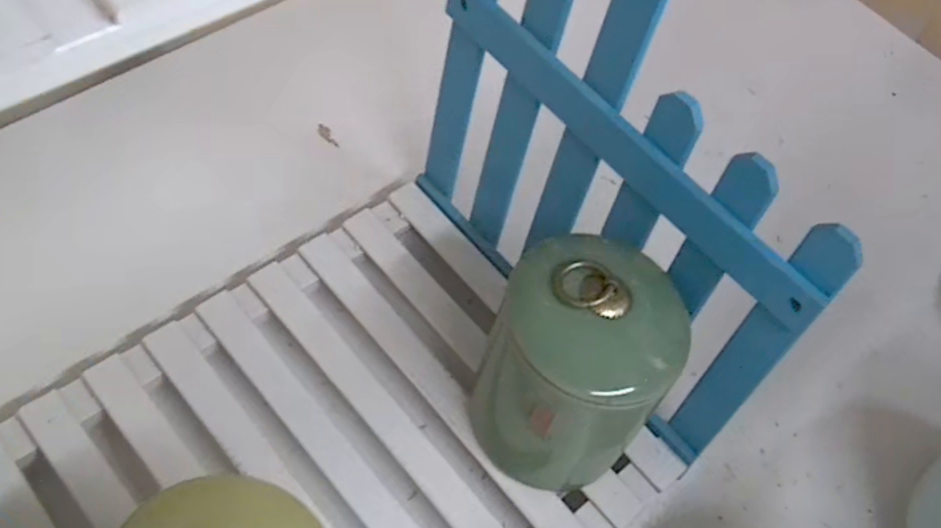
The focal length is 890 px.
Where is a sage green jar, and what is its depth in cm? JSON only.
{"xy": [589, 346], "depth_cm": 35.3}
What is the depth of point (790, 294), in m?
0.341
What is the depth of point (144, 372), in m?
0.420
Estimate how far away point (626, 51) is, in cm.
35.5
